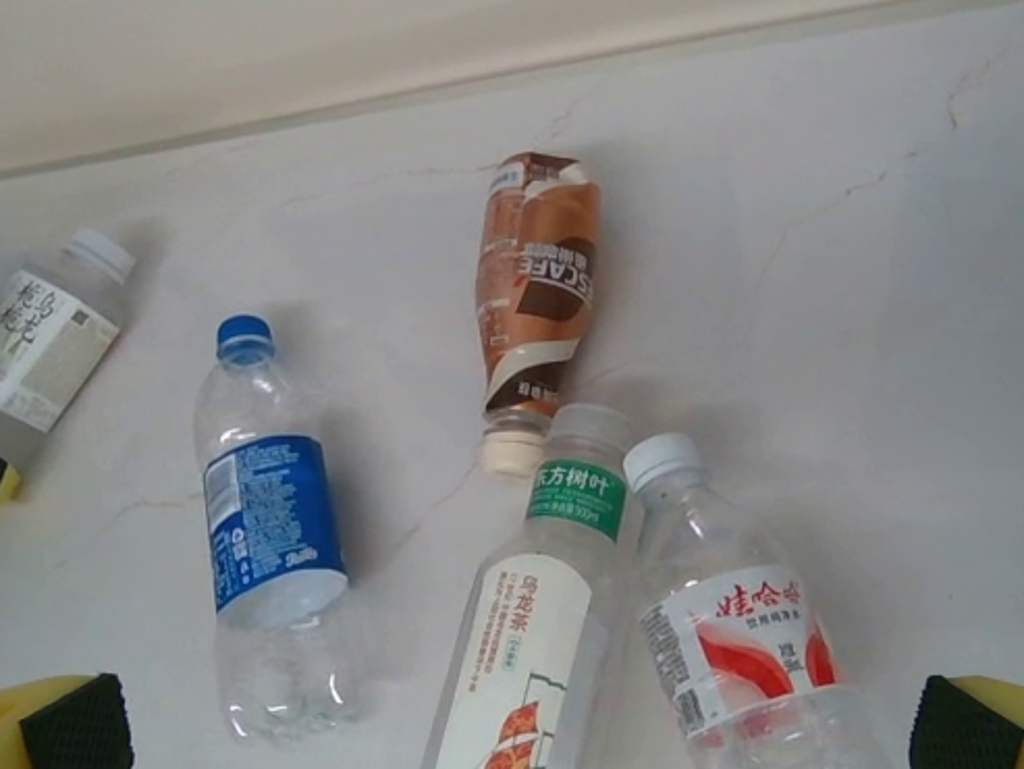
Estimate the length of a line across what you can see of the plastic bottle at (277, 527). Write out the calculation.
Actual span ≈ 5.8 cm
Edge pixels: (211, 534), (335, 522)
Span in pixels = √((335 - 211)² + (534 - 522)²) = 125 px
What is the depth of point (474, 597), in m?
0.324
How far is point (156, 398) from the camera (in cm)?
50.6
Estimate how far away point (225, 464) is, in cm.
39.6
